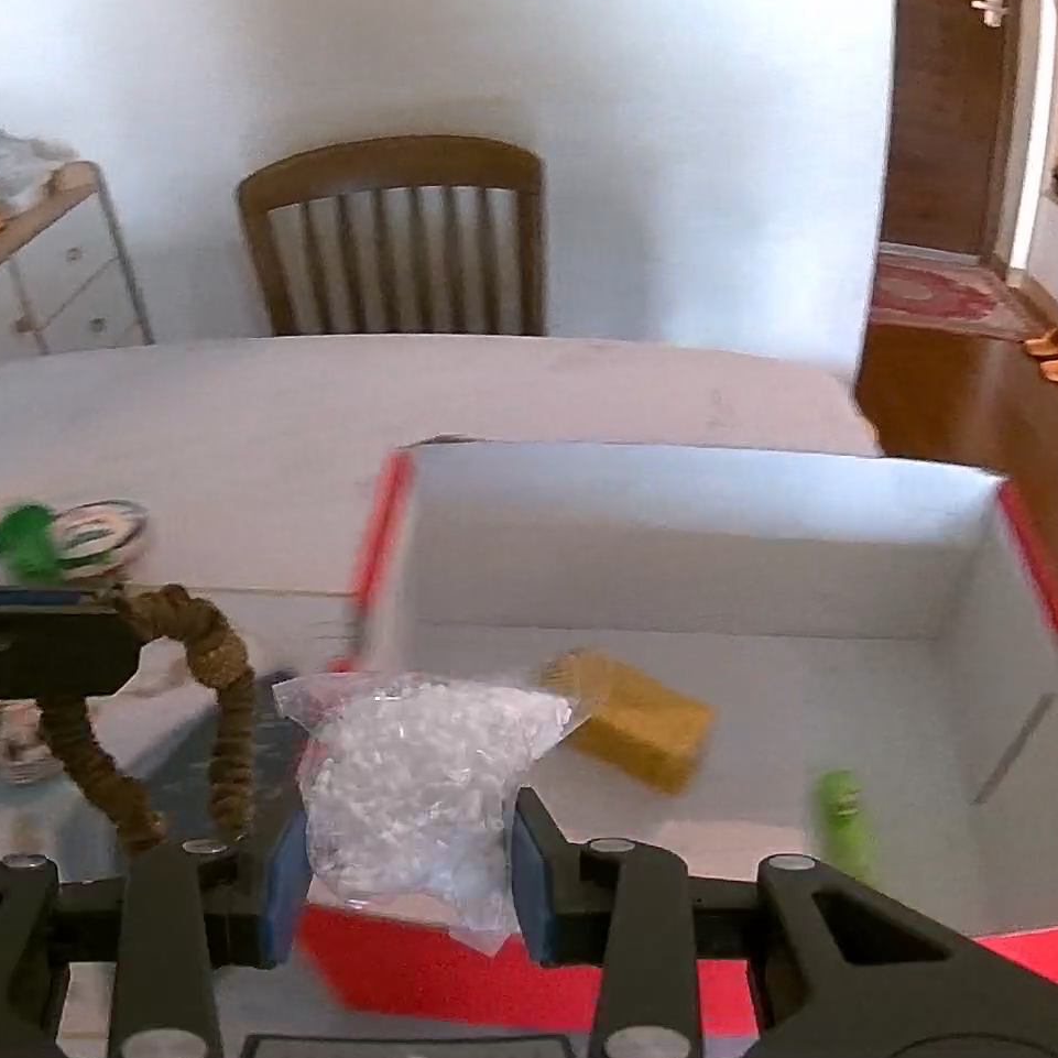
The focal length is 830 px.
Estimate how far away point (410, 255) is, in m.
1.171
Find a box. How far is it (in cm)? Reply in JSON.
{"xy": [876, 619], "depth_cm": 36.4}
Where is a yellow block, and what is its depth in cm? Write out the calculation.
Position in the image: (644, 729)
Opposite edges: (601, 758), (644, 674)
Apparent size = sqrt((644 - 601)^2 + (758 - 674)^2) = 94 px
Actual size: about 4.0 cm
Depth = focal length * actual size / apparent size = 830 * 4.0 / 94 = 35.3 cm
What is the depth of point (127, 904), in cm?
8.0
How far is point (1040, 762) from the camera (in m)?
0.247
